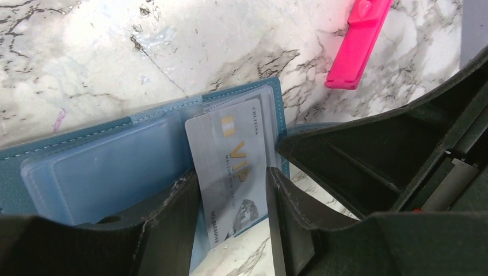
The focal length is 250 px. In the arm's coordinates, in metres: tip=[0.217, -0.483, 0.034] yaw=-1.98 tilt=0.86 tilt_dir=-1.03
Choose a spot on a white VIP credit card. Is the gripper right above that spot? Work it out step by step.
White VIP credit card: at (224, 132)
Where the gripper would land: (229, 169)
Offset right in the image ≈ -0.003 m
Offset up in the image ≈ 0.024 m
Image right, in the arm's axes = (cos(yaw), sin(yaw)) = (cos(-1.98), sin(-1.98)) = (-0.398, -0.917)
Image up, in the arm's axes = (-sin(yaw), cos(yaw)) = (0.917, -0.398)
Move = offset right × image right + offset up × image up = -0.003 × (-0.398, -0.917) + 0.024 × (0.917, -0.398) = (0.023, -0.007) m
Goal = tip + move = (0.217, -0.483) + (0.023, -0.007) = (0.240, -0.490) m
Distance to move = √(0.023² + (-0.007)²) = 0.024 m
Lined up (within 0.02 m)? 0.024 ≥ 0.02, so no
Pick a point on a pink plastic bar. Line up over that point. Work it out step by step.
Pink plastic bar: at (346, 62)
Where the gripper would land: (229, 169)
Offset right in the image ≈ 0.105 m
Offset up in the image ≈ 0.069 m
Image right, in the arm's axes = (cos(yaw), sin(yaw)) = (cos(-1.98), sin(-1.98)) = (-0.398, -0.917)
Image up, in the arm's axes = (-sin(yaw), cos(yaw)) = (0.917, -0.398)
Move = offset right × image right + offset up × image up = 0.105 × (-0.398, -0.917) + 0.069 × (0.917, -0.398) = (0.021, -0.124) m
Goal = tip + move = (0.217, -0.483) + (0.021, -0.124) = (0.238, -0.607) m
Distance to move = √(0.021² + (-0.124)²) = 0.126 m
Already lined up (within 0.02 m)? 0.126 ≥ 0.02, so no
